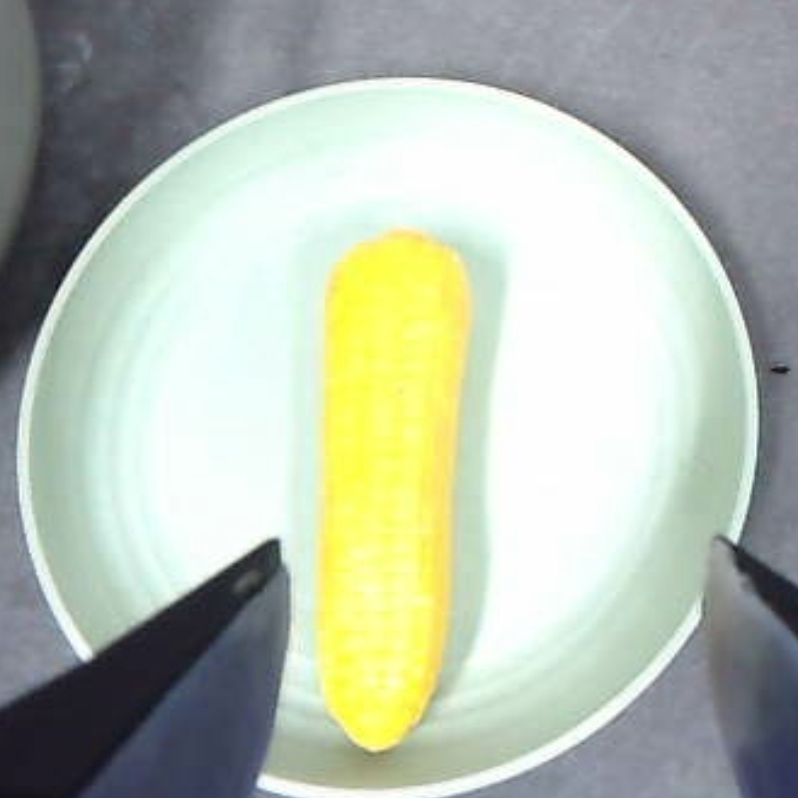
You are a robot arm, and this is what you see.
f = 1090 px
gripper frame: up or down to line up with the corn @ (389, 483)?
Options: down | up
down
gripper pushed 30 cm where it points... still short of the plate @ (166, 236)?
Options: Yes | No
No
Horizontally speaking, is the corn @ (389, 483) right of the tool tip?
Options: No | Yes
No
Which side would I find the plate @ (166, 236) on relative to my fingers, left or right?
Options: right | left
left
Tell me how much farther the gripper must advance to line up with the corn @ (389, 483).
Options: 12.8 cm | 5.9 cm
12.8 cm
